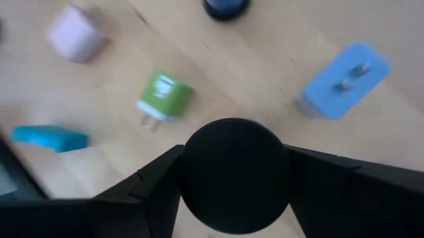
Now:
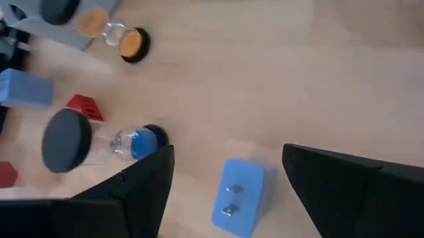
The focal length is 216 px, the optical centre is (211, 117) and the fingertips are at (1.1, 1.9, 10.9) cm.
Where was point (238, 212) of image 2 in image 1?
[348, 91]
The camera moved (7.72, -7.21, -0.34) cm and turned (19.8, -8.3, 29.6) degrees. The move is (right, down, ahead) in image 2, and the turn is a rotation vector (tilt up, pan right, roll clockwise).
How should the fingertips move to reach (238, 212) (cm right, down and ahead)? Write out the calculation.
In image 1: (348, 91)
Lens distortion: small
Without the rotation = (348, 91) rotated by (-19.8, 8.3, -29.6) degrees = (374, 87)
Disparity in x = 374 − 238 = 136 px
Pixels from centre = 374 − 211 = 163 px
Depth = (focal length × move right − pixels from centre × move ahead) / disparity = (216 × 7.72 − 163 × (-0.34)) / 136 = (1667.52 − (-55.42)) / 136 = 1722.94 / 136 = 12.7 cm
Right of the camera = (x − centre x) × depth / focal length = (238 − 211) × 12.7 / 216 = 1.6 cm
Down from the camera = (y − centre y) × depth / focal length = (212 − 117) × 12.7 / 216 = 5.6 cm
From the fingertips = (right, down, depth) − fingertips = (1.6, 5.6, 12.7) − (1.1, 1.9, 10.9) = (0.5, 3.7, 1.8) cm
Would the fingertips close on that exact spot? no
